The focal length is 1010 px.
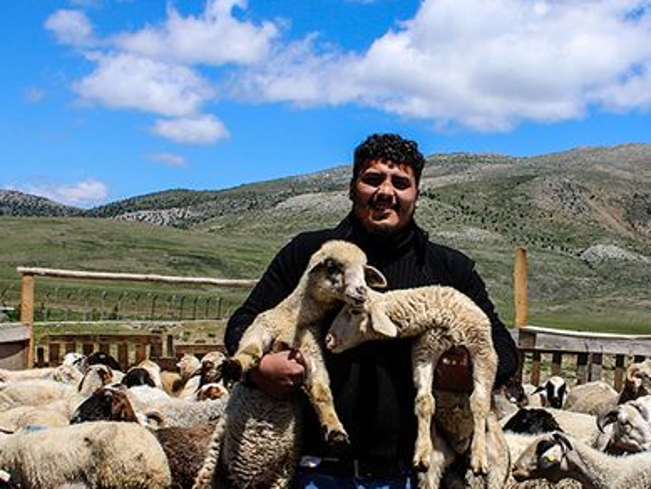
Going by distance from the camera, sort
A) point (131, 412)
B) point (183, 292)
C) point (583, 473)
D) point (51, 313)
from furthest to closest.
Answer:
point (183, 292) → point (51, 313) → point (131, 412) → point (583, 473)

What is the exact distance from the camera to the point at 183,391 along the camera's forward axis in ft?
43.1

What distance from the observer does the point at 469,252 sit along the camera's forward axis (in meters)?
73.4

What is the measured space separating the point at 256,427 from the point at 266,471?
16cm

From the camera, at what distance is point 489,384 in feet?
12.6

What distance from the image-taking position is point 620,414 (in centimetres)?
875

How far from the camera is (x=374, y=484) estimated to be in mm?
3619

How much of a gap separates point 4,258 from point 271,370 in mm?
73003

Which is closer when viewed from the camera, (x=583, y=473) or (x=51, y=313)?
(x=583, y=473)

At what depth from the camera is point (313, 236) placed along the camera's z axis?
4.02m

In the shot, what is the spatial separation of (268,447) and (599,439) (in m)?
6.08

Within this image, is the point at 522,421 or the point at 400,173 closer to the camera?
the point at 400,173

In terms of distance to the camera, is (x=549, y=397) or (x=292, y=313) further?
(x=549, y=397)

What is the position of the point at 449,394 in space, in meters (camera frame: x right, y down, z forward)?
(0.47, 0.57, 3.83)

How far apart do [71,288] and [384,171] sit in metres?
53.6

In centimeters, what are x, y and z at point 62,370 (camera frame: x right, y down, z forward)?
(-355, 172, 1420)

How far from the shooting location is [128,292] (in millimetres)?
54633

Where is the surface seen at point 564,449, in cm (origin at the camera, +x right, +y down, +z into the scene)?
(180, 154, 747)

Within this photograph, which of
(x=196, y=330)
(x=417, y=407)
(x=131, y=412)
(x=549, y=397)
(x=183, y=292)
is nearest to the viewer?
(x=417, y=407)

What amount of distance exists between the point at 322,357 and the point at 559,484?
5282 mm

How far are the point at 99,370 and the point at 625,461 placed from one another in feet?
22.0

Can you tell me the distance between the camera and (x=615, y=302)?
189 feet

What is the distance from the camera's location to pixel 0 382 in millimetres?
12740
